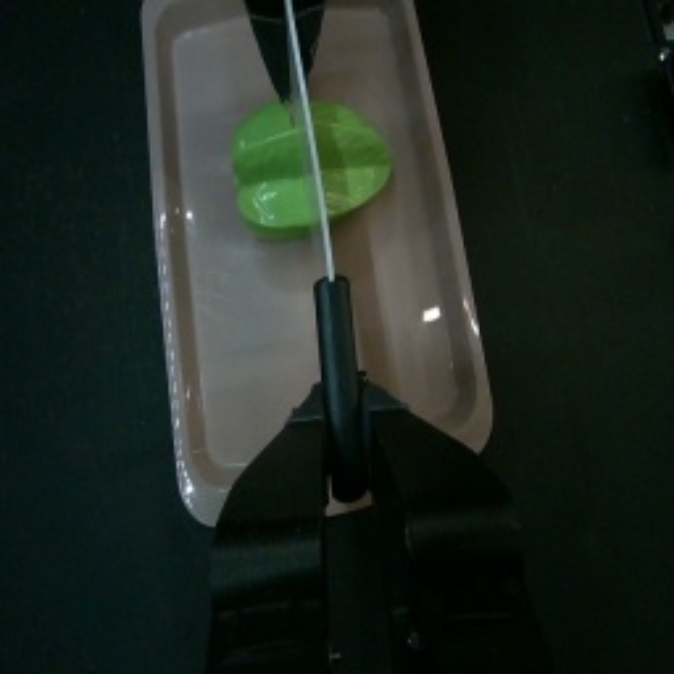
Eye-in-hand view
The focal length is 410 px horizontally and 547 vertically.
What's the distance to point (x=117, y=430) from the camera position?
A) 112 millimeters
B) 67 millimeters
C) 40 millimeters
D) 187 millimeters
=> D) 187 millimeters
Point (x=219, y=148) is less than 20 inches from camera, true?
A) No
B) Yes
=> B) Yes
